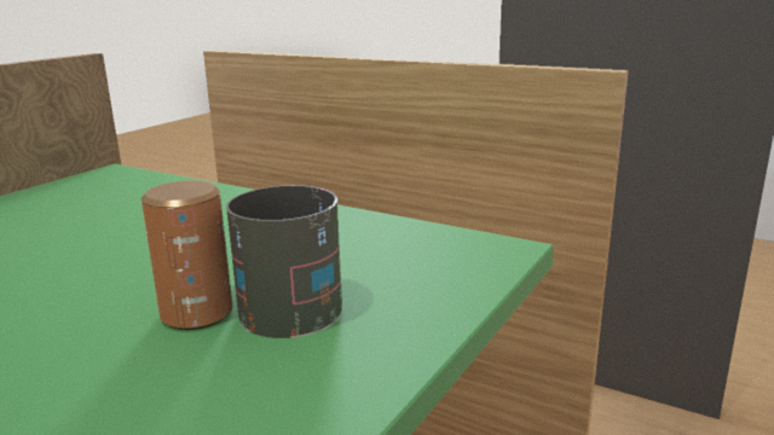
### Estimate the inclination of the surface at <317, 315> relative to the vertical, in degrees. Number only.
0

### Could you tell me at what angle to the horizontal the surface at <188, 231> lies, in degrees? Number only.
90

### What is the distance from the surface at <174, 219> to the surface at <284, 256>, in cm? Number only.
9.7

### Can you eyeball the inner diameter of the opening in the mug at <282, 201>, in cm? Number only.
9.3

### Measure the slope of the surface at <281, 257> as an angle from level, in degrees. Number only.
90

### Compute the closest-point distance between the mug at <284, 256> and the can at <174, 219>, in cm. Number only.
0.6

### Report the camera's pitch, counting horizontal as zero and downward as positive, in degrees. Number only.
20

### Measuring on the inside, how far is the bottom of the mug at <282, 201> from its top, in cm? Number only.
10.4

